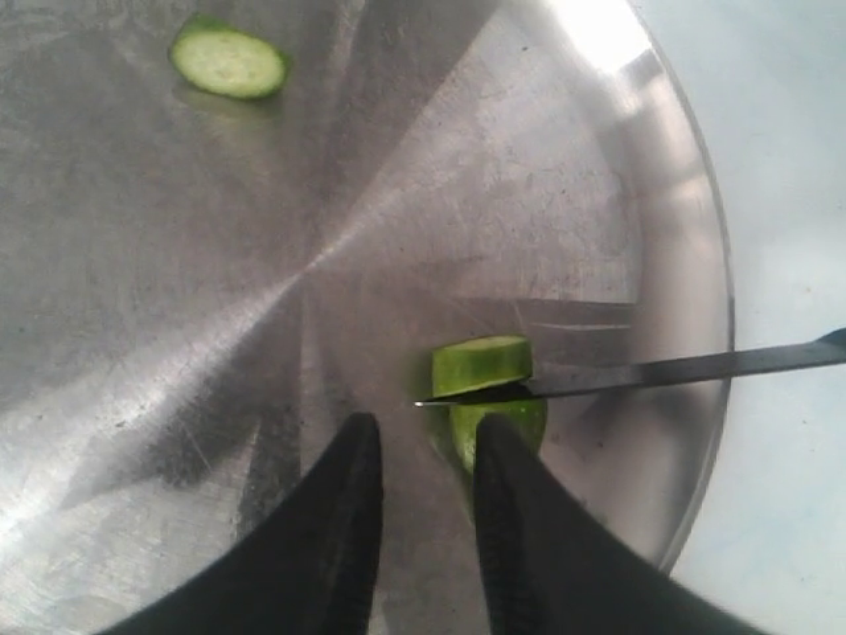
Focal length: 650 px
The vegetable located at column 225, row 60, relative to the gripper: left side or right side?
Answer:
Left
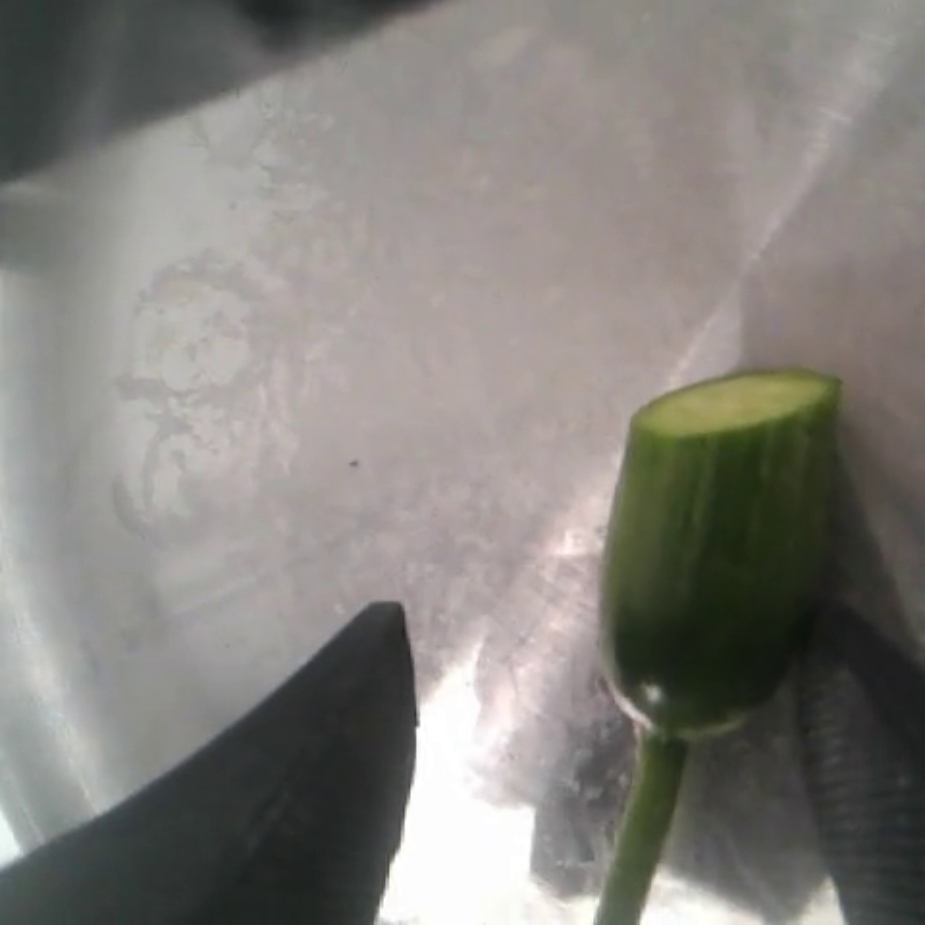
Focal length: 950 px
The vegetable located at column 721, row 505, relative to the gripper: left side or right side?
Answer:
Right
